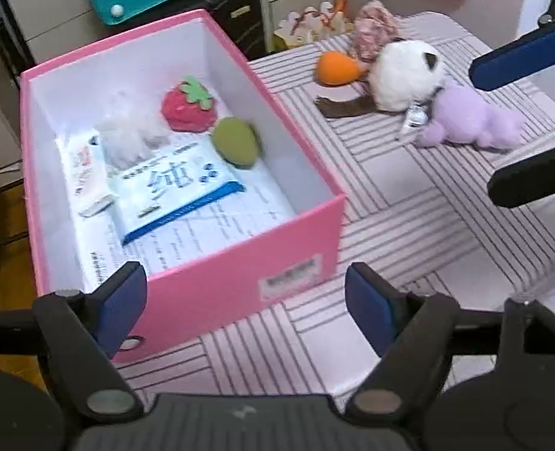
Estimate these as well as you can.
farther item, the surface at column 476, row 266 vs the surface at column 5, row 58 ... the surface at column 5, row 58
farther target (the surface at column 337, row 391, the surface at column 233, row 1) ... the surface at column 233, row 1
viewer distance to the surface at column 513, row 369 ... 70 millimetres
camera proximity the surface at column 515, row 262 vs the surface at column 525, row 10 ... the surface at column 515, row 262
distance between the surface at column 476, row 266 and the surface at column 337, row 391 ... 159 millimetres
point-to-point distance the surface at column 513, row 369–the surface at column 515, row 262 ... 340 millimetres
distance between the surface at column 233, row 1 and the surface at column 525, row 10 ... 691 millimetres
